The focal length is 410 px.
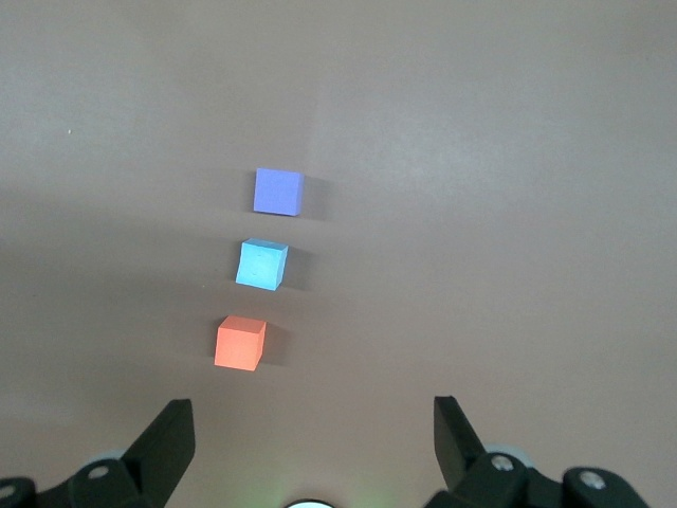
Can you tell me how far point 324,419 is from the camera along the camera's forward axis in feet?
2.28

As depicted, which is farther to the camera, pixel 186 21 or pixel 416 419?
pixel 416 419

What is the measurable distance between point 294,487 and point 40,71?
0.79 m

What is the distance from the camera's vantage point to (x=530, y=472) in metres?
0.10

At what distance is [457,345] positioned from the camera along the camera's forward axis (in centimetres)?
66.6

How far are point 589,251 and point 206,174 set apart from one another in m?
0.61

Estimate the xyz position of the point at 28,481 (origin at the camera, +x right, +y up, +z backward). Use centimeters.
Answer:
(-7.7, -5.5, -10.0)

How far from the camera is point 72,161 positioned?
0.64 metres

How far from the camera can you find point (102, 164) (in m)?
0.64

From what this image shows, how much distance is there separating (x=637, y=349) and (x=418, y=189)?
444mm

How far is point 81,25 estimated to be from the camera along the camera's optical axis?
0.60m

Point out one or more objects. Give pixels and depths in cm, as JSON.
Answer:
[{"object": "orange block", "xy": [240, 343], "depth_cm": 61.2}, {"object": "blue block", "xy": [261, 265], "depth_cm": 58.9}, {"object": "purple block", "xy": [278, 192], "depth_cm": 57.4}]

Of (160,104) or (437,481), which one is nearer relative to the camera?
(160,104)

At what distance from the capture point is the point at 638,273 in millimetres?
638

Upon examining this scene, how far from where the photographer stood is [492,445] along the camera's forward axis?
27.25 inches

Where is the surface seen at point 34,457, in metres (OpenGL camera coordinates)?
(-0.545, -0.359, -0.721)

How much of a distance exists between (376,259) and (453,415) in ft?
1.70

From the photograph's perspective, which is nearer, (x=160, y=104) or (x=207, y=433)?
(x=160, y=104)
